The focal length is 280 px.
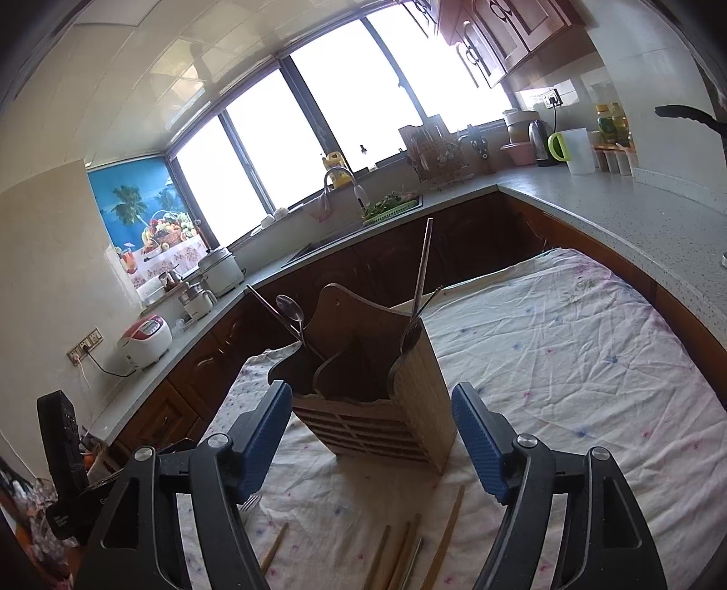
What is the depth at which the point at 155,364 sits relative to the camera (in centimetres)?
105.9

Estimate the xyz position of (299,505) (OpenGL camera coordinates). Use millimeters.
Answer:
(-80, -221, -257)

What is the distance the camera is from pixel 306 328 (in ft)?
0.94

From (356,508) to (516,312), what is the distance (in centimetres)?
33.8

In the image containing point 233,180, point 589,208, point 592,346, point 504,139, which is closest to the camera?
point 592,346

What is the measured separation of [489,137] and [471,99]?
42.6 cm

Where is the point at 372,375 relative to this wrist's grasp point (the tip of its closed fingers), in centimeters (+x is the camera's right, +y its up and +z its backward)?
(0.2, -2.3, -12.9)

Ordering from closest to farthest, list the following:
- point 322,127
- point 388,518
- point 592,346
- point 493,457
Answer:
1. point 493,457
2. point 388,518
3. point 592,346
4. point 322,127

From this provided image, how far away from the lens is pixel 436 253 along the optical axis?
1.22 metres

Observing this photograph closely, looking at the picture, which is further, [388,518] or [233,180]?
[233,180]

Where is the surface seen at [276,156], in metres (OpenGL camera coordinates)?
(-0.699, 1.172, -1.796)

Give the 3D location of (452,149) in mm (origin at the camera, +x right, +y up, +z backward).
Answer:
(443, 860, -1264)

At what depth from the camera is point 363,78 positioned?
4.638 ft

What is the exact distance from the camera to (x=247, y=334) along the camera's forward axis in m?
1.44

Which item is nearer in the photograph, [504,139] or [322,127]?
[504,139]

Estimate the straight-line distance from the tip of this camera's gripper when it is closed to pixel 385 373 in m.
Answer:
0.13

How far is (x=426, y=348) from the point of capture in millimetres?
219

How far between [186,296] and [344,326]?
1533 millimetres

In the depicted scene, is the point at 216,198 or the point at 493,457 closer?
the point at 493,457

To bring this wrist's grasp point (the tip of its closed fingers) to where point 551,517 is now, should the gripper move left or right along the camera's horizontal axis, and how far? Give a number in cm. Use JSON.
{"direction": "right", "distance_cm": 14.3}

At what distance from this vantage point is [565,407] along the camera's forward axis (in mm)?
218

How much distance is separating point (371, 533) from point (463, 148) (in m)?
1.62

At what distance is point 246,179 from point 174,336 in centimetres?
132.7

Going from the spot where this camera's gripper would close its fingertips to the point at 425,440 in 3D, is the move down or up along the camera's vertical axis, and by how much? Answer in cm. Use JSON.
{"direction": "down", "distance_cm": 6.8}

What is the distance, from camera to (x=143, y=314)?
4.320ft

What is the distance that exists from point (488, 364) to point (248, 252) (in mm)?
2088

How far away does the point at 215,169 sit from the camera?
6.151 feet
